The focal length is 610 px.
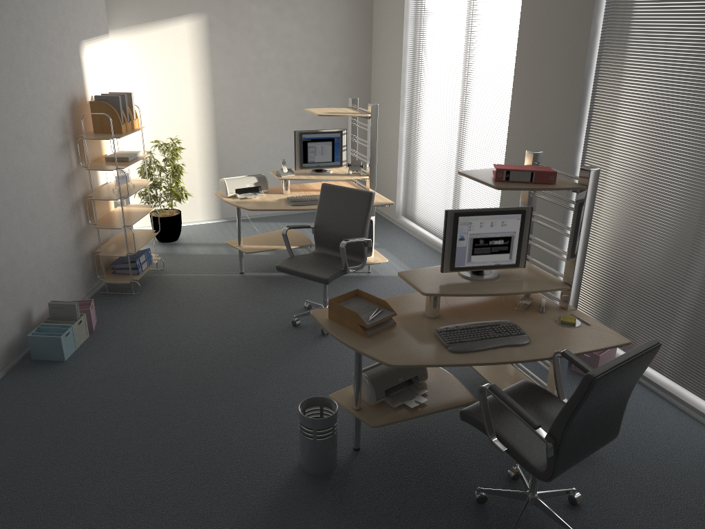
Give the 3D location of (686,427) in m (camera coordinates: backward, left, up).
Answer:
(-3.73, -2.04, -1.00)

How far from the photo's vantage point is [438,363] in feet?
9.79

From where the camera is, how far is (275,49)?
694 cm

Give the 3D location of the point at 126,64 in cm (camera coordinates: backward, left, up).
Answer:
(-640, 237, 210)

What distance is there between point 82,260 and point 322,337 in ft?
7.29

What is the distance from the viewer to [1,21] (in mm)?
4035

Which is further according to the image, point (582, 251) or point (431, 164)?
point (431, 164)

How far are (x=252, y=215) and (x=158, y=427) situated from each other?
4182 mm

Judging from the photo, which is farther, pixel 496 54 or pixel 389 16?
pixel 389 16

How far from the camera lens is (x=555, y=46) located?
455 cm

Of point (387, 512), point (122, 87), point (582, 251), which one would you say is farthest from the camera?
point (122, 87)

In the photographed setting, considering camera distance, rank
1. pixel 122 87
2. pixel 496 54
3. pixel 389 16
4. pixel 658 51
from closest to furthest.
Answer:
pixel 658 51 < pixel 496 54 < pixel 122 87 < pixel 389 16

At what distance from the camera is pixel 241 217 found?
294 inches

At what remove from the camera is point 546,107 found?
4.72 meters

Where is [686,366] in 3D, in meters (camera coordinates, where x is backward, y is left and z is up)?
(-3.94, -2.15, -0.66)

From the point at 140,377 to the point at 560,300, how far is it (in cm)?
279

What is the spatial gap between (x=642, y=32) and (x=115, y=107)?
13.1ft

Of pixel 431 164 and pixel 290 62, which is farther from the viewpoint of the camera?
pixel 290 62

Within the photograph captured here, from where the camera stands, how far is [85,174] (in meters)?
5.22

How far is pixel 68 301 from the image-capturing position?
4.81 meters

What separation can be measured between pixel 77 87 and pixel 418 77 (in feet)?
11.2

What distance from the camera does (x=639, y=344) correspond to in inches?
168

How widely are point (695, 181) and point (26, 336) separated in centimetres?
464
